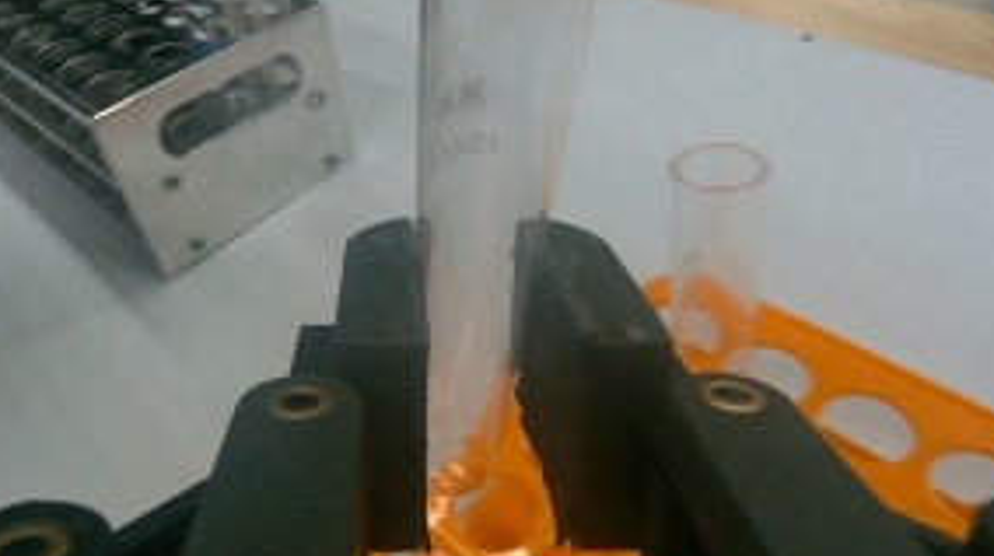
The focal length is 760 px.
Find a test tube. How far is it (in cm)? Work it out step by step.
Pixel: (719, 173)
Endpoints: (673, 258), (757, 258)
Size in pixels = 757 − 673 = 84 px
Real size ≈ 1.4 cm
Depth = focal length × real size / size in pixels = 760 × 1.4 / 84 = 12.7 cm
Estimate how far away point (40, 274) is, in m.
0.317
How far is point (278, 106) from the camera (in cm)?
30.2
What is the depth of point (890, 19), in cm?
40.1
